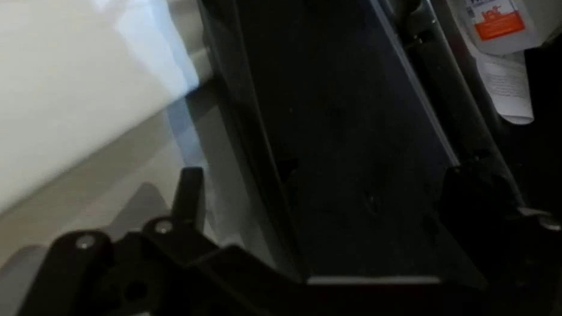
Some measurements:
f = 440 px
With the surface at <561, 274> as zero, what's the depth of the surface at <96, 130>?

43 mm

Find which of the surface at <20, 87> and the surface at <283, 88> lies farther from the camera.

The surface at <283, 88>

How much distance separates the camera from the surface at <214, 170>?

195 mm

Guess how far the surface at <318, 151> is from the lens.

278 mm

What's the distance from my viewpoint to the surface at <138, 247>?

111 mm

Distance from the surface at <561, 274> to the surface at <138, 247>?

95 mm

How far does the surface at <96, 130> sit from the surface at <318, 151>?

163 mm

What is the direct line distance between the surface at <214, 170> and the surface at <283, 88>?

89 mm

